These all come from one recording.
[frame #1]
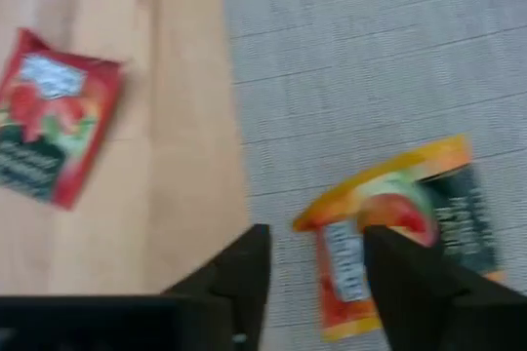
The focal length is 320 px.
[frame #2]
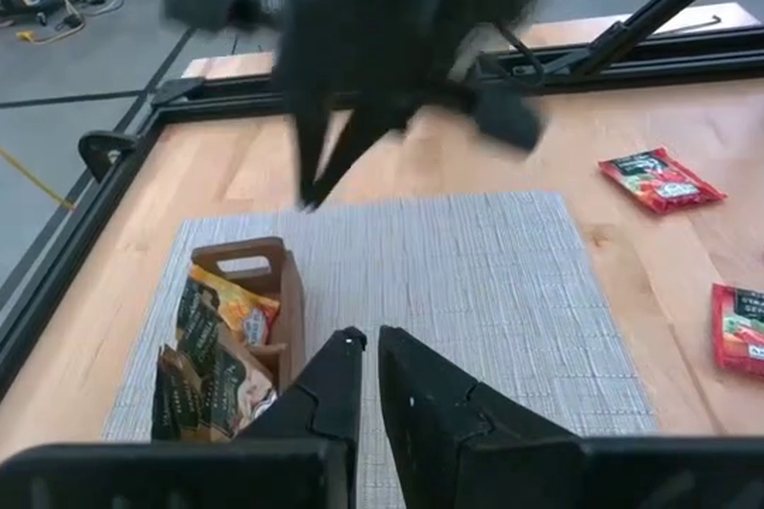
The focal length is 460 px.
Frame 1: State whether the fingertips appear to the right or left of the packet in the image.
right
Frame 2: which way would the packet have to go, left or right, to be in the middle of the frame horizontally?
left
